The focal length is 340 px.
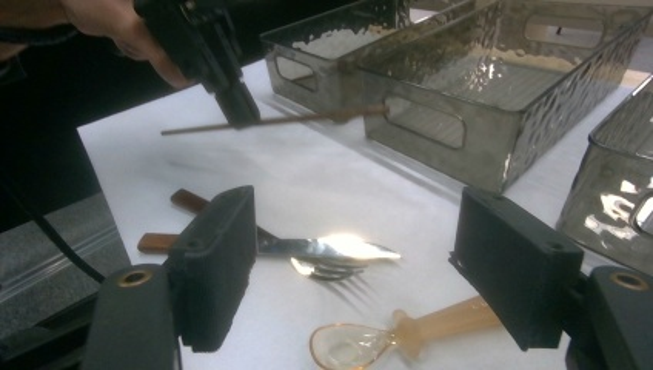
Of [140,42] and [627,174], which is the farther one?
[140,42]

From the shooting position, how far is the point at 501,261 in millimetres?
80

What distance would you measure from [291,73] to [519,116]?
269 mm

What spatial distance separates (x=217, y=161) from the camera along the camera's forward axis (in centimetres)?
36.1

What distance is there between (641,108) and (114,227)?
1501 millimetres

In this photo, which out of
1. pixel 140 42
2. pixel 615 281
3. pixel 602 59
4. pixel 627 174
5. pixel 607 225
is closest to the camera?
pixel 615 281

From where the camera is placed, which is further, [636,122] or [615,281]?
[636,122]

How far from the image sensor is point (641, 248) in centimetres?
19.1

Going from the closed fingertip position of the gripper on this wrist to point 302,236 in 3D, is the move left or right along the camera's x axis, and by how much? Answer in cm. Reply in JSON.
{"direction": "left", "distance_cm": 2.7}

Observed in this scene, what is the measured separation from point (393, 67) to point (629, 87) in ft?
0.87

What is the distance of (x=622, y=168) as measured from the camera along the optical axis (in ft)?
0.58

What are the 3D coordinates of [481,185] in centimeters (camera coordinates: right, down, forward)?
(12.4, 0.0, 26.7)

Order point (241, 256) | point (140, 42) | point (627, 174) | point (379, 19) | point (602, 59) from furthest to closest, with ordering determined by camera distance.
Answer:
1. point (379, 19)
2. point (602, 59)
3. point (140, 42)
4. point (627, 174)
5. point (241, 256)

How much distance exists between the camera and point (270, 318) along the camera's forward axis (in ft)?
0.70

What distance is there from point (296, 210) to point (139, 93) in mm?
1248

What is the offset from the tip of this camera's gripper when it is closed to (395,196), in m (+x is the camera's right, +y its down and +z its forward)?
(0.049, 0.003, 0.171)

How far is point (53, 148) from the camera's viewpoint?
3.961ft

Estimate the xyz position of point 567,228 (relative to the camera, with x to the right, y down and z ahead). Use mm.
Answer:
(161, 29, 221)

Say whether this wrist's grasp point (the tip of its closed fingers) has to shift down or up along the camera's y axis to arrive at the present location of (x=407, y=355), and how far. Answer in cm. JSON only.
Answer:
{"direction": "down", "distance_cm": 8.7}

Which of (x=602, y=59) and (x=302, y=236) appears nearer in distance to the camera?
(x=302, y=236)

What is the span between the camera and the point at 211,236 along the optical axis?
0.231 feet

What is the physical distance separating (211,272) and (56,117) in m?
1.46

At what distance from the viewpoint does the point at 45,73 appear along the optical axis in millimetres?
1084

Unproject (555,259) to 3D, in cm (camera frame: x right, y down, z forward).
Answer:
(4.6, 1.5, 6.6)

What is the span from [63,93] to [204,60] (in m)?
1.21

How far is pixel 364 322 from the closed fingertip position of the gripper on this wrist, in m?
0.12

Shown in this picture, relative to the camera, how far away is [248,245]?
0.09m
